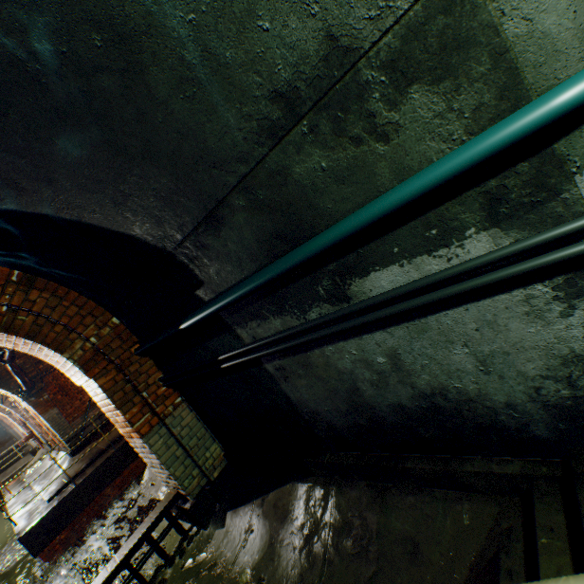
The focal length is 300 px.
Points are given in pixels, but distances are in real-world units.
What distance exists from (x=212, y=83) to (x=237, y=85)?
0.13m

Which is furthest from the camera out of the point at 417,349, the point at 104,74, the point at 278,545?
the point at 278,545

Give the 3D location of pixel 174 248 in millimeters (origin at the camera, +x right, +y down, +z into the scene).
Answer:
(-1017, -378, 2647)

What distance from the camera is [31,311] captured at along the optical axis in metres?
3.55

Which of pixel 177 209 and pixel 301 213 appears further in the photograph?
pixel 177 209

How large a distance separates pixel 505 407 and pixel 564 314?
733mm

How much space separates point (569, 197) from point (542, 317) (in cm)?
61

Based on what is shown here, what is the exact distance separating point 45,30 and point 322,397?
9.74 feet

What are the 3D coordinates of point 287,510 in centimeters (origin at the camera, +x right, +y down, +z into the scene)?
(-4, 236, 333)

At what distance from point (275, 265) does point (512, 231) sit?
1.35 meters

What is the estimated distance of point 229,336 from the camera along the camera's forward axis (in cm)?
305

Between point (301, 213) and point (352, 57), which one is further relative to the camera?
point (301, 213)

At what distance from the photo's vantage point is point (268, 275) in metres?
2.15

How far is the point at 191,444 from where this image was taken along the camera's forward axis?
4.19 metres

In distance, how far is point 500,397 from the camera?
1.88m

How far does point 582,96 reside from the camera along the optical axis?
1.03 m

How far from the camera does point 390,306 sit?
1.85 m

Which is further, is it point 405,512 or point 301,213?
point 405,512

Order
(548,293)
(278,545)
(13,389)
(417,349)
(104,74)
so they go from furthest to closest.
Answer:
(13,389) → (278,545) → (417,349) → (104,74) → (548,293)

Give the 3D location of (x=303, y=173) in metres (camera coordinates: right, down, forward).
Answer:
(0.07, -0.69, 1.75)

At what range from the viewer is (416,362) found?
2.07 m

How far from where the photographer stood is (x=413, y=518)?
240 cm

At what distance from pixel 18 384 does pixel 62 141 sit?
1208 centimetres
